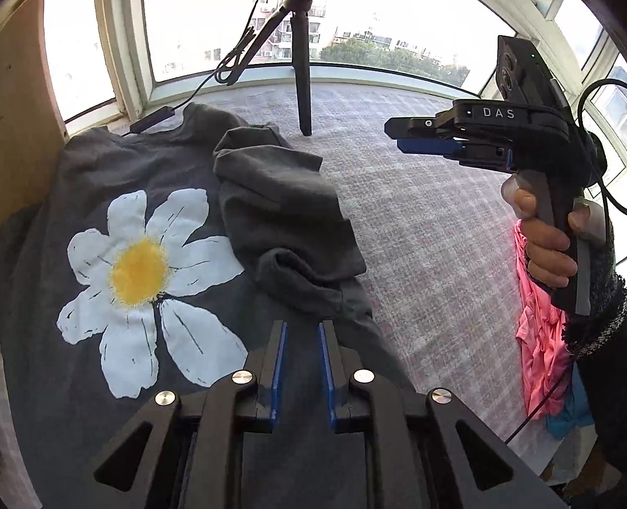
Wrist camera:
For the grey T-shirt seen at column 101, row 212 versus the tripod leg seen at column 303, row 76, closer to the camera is the grey T-shirt.
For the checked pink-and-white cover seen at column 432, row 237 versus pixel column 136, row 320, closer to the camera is pixel column 136, row 320.
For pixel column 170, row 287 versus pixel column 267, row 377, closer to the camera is pixel column 267, row 377.
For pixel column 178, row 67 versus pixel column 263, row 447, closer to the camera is pixel column 263, row 447.
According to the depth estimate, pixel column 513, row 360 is 20 centimeters from the camera.
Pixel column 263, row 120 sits 25 centimeters from the camera.
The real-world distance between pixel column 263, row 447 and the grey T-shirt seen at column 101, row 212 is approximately 24 centimeters.
